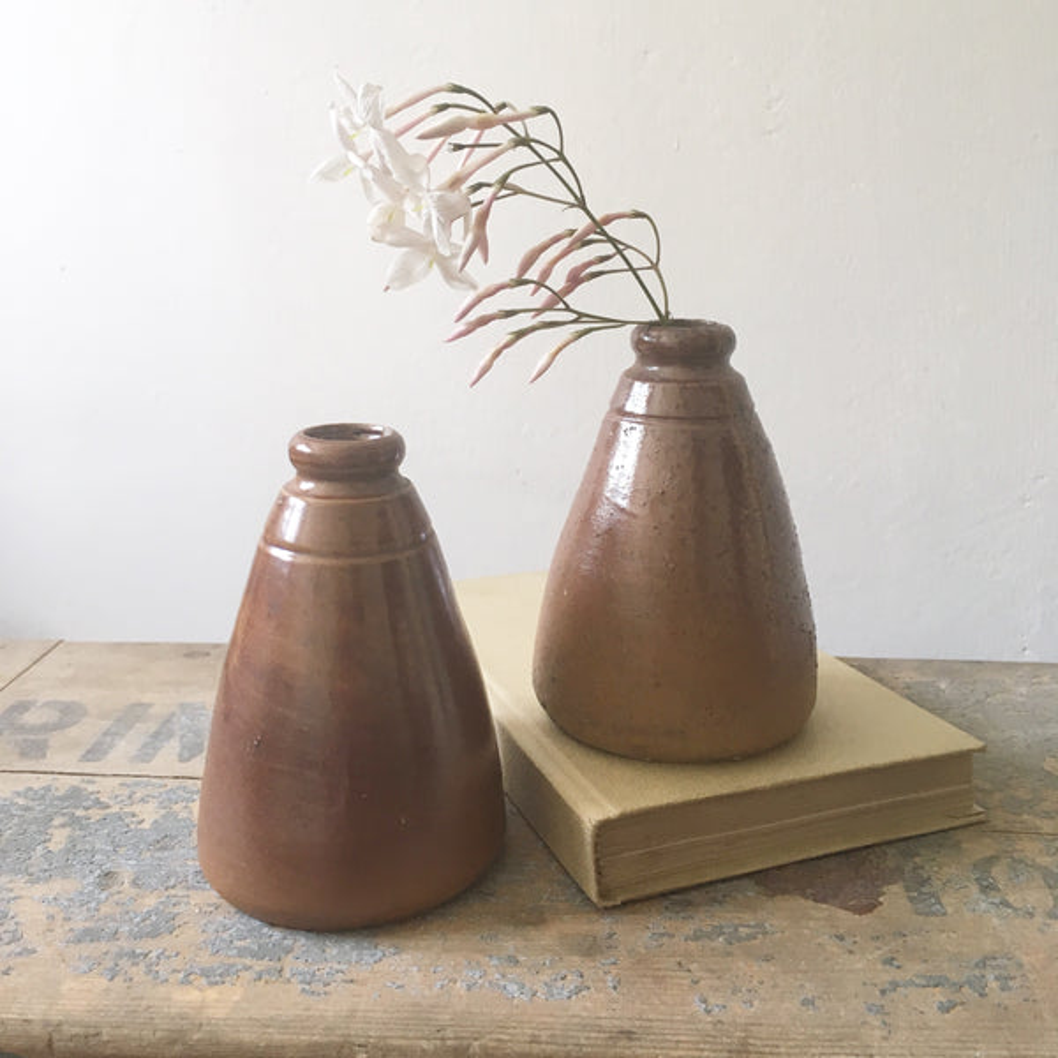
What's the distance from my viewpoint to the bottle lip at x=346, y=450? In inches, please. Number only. 20.6
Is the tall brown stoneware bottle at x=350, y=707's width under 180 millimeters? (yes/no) Yes
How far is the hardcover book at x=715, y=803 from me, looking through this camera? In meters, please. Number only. 0.556
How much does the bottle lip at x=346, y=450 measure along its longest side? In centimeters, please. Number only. 3.3
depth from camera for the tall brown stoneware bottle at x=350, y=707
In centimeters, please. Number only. 52.0
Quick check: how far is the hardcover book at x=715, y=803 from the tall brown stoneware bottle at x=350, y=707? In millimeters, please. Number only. 121
